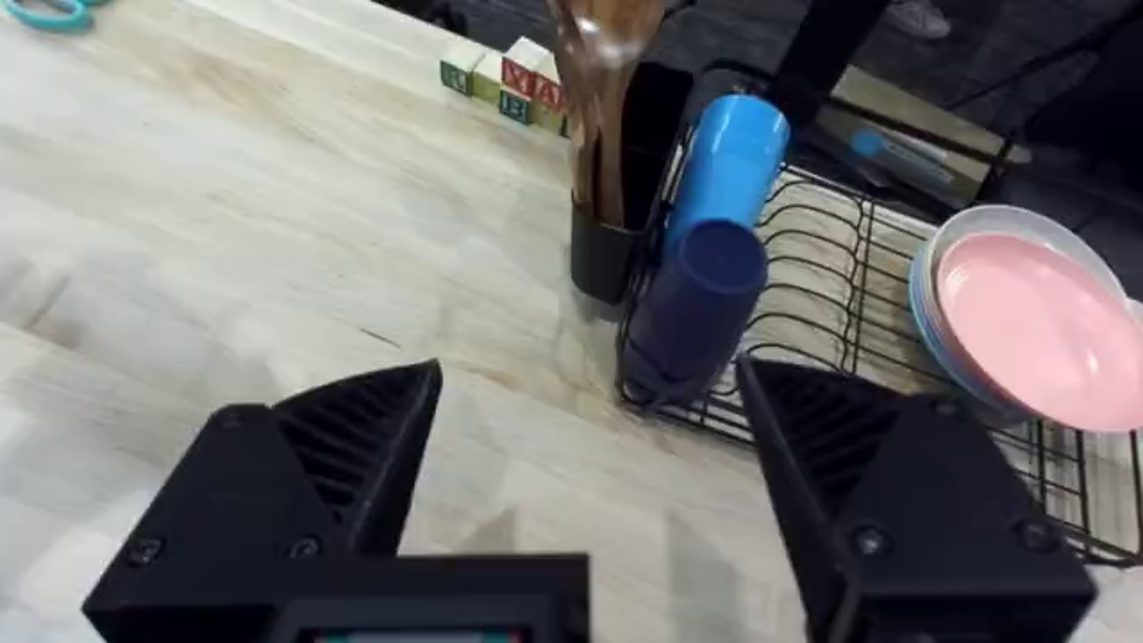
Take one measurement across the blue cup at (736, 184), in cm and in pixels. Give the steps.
Physical span ≈ 6.6 cm
Opposite edges: (685, 169), (767, 194)
Span in pixels = sqrt((767 - 685)^2 + (194 - 169)^2) = 86 px
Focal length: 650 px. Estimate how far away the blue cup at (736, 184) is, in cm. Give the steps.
Distance from the camera = focal length * physical span / span in pixels = 650 * 6.6 / 86 = 49.9 cm
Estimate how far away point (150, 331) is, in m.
0.453
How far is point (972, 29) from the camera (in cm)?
220.6
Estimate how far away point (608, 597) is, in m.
0.423
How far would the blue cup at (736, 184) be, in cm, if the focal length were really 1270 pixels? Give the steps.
Distance from the camera = focal length * physical span / span in pixels = 1270 * 6.6 / 86 = 97.5 cm
